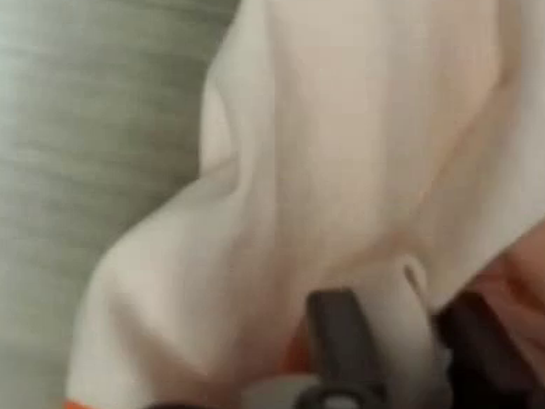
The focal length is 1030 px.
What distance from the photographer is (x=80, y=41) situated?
0.189 meters

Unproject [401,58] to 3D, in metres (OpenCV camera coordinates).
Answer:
(0.020, -0.023, 0.166)

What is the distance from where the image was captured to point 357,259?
170 millimetres

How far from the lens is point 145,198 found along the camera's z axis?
0.629 ft

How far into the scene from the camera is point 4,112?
0.616ft

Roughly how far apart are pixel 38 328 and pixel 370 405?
8.4cm

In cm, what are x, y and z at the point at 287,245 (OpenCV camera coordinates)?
(0.2, 0.7, 16.9)

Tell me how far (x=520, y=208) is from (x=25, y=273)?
9.0cm

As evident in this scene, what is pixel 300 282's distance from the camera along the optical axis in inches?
6.68

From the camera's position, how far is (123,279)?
0.165m

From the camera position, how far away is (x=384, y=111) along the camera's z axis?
0.167m

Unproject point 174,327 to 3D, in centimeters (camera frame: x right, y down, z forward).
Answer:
(-1.6, 2.0, 16.4)

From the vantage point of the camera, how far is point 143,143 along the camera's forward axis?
191 mm

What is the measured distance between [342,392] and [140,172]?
7.6 cm

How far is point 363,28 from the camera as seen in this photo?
0.165 m
